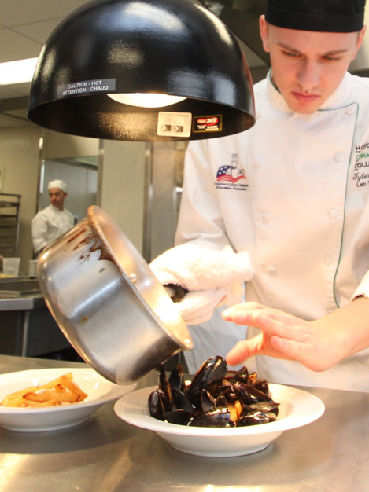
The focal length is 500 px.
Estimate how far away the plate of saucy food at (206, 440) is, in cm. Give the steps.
Opposite edges: (114, 413), (325, 409)
True size: about 30.9 cm
Size in the image = sqrt((325 - 114)^2 + (413 - 409)^2) = 211 px
Depth = focal length * true size / size in the image = 500 * 30.9 / 211 = 73.2 cm
